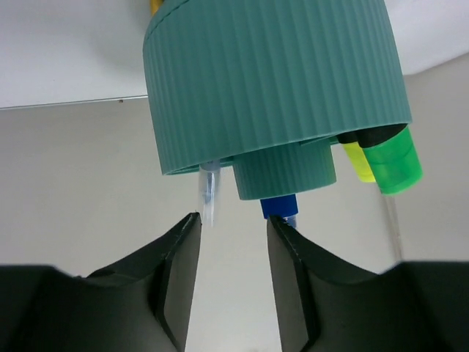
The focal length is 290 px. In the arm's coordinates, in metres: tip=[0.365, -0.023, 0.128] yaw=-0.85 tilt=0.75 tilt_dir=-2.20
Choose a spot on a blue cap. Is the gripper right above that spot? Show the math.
Blue cap: at (278, 206)
Where the gripper would land: above the picture
Error right in the picture ≈ 0.026 m
Error up in the picture ≈ -0.023 m
Picture right, in the arm's axes = (cos(yaw), sin(yaw)) = (cos(-0.85), sin(-0.85)) = (0.660, -0.751)
Picture up, in the arm's axes = (-sin(yaw), cos(yaw)) = (0.751, 0.660)
Move = error right · picture right + error up · picture up = 0.026 · (0.660, -0.751) + (-0.023) · (0.751, 0.660) = (0.000, -0.035) m
Goal = tip + move = (0.365, -0.023) + (0.000, -0.035) = (0.365, -0.058) m
Length of the move = √(0.000² + (-0.035)²) = 0.035 m
Lined up (within 0.02 m)? 0.035 ≥ 0.02, so no
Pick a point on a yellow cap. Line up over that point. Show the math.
Yellow cap: at (357, 160)
Where the gripper would land: above the picture
Error right in the picture ≈ 0.080 m
Error up in the picture ≈ -0.027 m
Picture right, in the arm's axes = (cos(yaw), sin(yaw)) = (cos(-0.85), sin(-0.85)) = (0.660, -0.751)
Picture up, in the arm's axes = (-sin(yaw), cos(yaw)) = (0.751, 0.660)
Move = error right · picture right + error up · picture up = 0.080 · (0.660, -0.751) + (-0.027) · (0.751, 0.660) = (0.033, -0.078) m
Goal = tip + move = (0.365, -0.023) + (0.033, -0.078) = (0.398, -0.101) m
Length of the move = √(0.033² + (-0.078)²) = 0.085 m
Lined up before the move (within 0.02 m)? 0.085 ≥ 0.02, so no
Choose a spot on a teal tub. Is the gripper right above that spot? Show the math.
Teal tub: at (271, 81)
Where the gripper would land: above the picture
Error right in the picture ≈ 0.027 m
Error up in the picture ≈ 0.036 m, ignoring height (the point only appears below the landing spot because of the viewpoint)
Picture right, in the arm's axes = (cos(yaw), sin(yaw)) = (cos(-0.85), sin(-0.85)) = (0.660, -0.751)
Picture up, in the arm's axes = (-sin(yaw), cos(yaw)) = (0.751, 0.660)
Move = error right · picture right + error up · picture up = 0.027 · (0.660, -0.751) + 0.036 · (0.751, 0.660) = (0.045, 0.003) m
Goal = tip + move = (0.365, -0.023) + (0.045, 0.003) = (0.410, -0.020) m
Length of the move = √(0.045² + 0.003²) = 0.045 m
Lined up (within 0.02 m)? 0.045 ≥ 0.02, so no
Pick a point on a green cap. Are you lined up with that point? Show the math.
Green cap: at (393, 163)
Where the gripper would land: above the picture
Error right in the picture ≈ 0.089 m
Error up in the picture ≈ -0.006 m
Picture right, in the arm's axes = (cos(yaw), sin(yaw)) = (cos(-0.85), sin(-0.85)) = (0.660, -0.751)
Picture up, in the arm's axes = (-sin(yaw), cos(yaw)) = (0.751, 0.660)
Move = error right · picture right + error up · picture up = 0.089 · (0.660, -0.751) + (-0.006) · (0.751, 0.660) = (0.054, -0.071) m
Goal = tip + move = (0.365, -0.023) + (0.054, -0.071) = (0.419, -0.094) m
Length of the move = √(0.054² + (-0.071)²) = 0.089 m
Lined up (within 0.02 m)? 0.089 ≥ 0.02, so no
